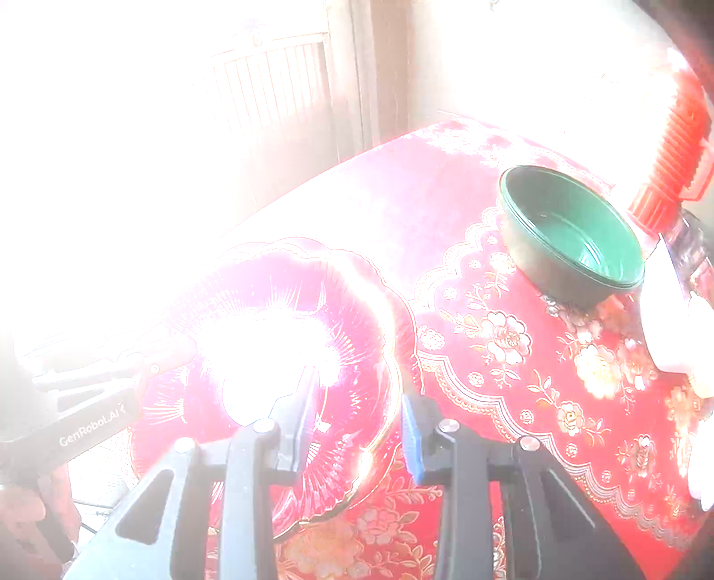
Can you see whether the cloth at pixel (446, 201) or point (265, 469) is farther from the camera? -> the cloth at pixel (446, 201)
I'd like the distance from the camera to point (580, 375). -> 6.4 in
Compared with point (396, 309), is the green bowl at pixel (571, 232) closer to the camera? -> no
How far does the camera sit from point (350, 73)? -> 18.6 in
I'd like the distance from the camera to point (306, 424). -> 3.1 in
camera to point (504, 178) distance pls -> 8.4 in
